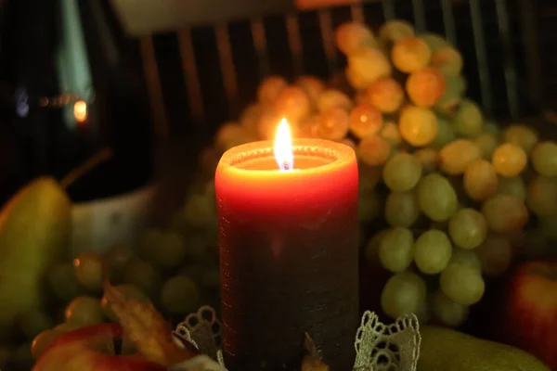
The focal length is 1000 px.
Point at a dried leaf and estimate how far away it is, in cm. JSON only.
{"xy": [146, 328], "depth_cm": 40.0}
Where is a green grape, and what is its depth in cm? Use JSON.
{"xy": [403, 294], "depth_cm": 48.4}
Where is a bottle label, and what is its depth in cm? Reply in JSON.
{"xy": [110, 221], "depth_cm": 62.7}
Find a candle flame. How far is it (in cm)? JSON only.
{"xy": [284, 147], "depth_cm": 42.9}
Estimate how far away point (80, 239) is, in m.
0.614
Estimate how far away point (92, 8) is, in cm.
66.3
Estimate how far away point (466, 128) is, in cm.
54.1
